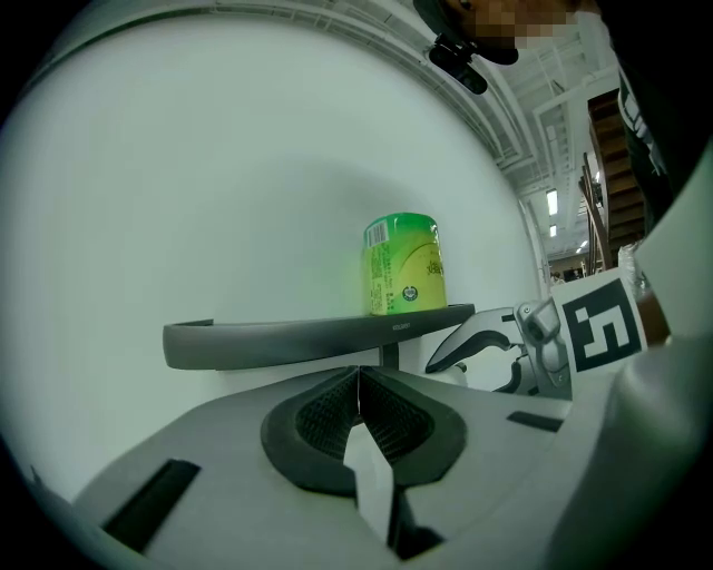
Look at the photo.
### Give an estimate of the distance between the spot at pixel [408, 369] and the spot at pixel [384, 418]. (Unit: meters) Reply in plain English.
A straight line from the spot at pixel [408, 369] to the spot at pixel [384, 418] would be 0.187 meters long.

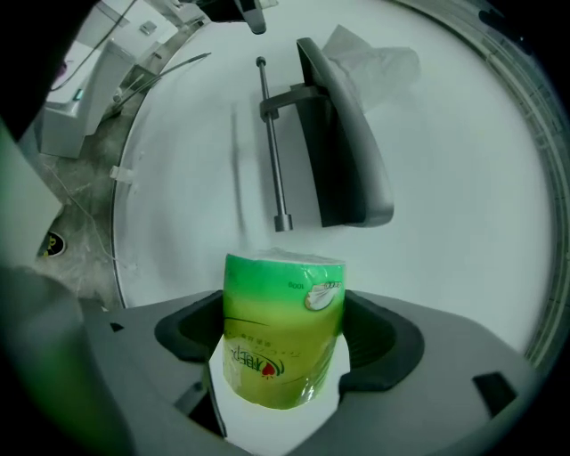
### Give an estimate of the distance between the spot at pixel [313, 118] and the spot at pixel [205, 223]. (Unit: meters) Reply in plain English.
A straight line from the spot at pixel [313, 118] to the spot at pixel [205, 223] would be 0.270 meters long.

